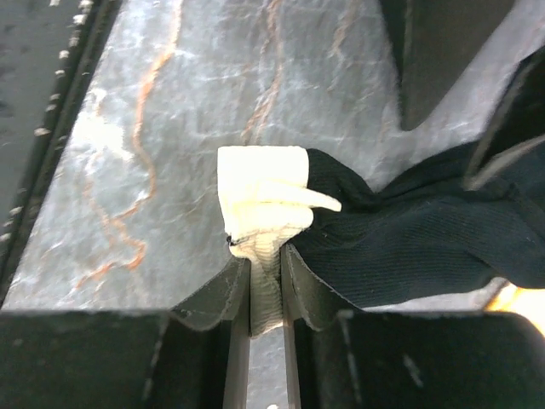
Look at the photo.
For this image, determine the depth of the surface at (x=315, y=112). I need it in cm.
About 14.2 centimeters
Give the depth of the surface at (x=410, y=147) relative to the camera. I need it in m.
About 0.161 meters
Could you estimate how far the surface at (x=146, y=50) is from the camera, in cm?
About 11.7 centimeters
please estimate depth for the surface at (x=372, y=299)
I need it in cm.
About 16.3 centimeters
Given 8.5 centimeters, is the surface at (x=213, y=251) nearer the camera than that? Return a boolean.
False
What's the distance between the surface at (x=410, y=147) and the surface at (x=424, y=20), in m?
About 0.071 meters
